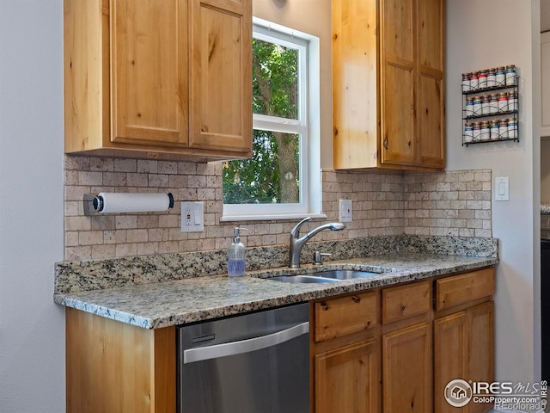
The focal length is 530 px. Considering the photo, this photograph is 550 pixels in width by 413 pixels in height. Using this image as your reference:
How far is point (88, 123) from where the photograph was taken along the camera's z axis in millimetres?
1793

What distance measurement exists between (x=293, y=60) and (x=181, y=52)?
1.12 meters

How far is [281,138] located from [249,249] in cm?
67

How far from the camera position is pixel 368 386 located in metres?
2.21

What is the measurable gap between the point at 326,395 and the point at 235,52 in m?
1.37

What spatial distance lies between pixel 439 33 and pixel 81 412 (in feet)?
9.05

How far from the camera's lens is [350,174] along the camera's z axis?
3066mm

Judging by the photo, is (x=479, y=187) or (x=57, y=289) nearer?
(x=57, y=289)

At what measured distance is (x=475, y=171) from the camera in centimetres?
310

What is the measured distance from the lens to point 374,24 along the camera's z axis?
277 centimetres

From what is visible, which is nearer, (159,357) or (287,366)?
(159,357)

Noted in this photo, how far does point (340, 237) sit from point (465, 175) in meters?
0.85

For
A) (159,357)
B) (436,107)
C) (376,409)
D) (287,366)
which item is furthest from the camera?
(436,107)

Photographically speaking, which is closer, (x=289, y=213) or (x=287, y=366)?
(x=287, y=366)

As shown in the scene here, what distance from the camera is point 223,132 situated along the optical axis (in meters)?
2.04

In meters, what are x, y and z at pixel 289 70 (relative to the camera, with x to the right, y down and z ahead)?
(0.08, -0.74, 2.89)

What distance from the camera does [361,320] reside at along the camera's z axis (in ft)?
7.08

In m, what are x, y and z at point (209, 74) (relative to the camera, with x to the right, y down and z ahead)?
(-0.25, -0.49, 1.99)

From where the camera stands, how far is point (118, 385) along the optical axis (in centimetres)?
161

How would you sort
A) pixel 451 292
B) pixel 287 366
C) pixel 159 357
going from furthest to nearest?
1. pixel 451 292
2. pixel 287 366
3. pixel 159 357

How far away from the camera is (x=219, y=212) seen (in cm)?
242

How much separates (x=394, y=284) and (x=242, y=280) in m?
0.67

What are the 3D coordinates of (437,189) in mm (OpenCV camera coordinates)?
(1008, -104, 3291)
